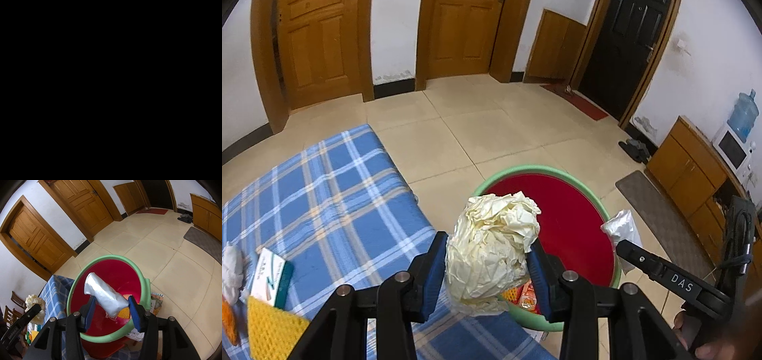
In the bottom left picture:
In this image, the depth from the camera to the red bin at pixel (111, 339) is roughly 0.13 meters.
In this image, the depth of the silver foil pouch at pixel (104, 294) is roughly 0.11 meters.
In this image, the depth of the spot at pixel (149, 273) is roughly 0.74 meters.
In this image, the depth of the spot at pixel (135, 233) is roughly 1.17 meters.
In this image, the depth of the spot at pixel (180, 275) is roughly 0.57 meters.
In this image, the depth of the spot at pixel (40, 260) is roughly 1.50 meters.
